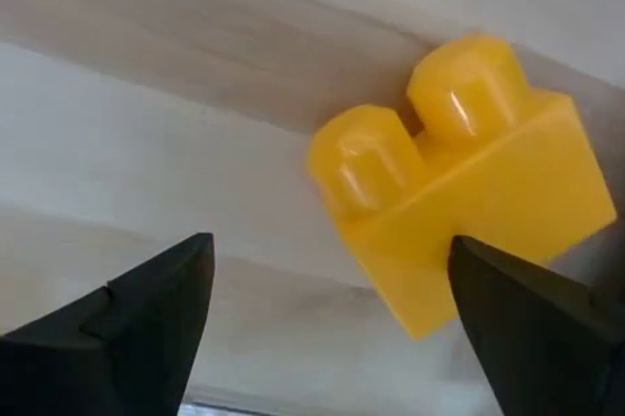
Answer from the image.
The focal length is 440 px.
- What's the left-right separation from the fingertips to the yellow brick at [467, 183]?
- Right by 1.3 in.
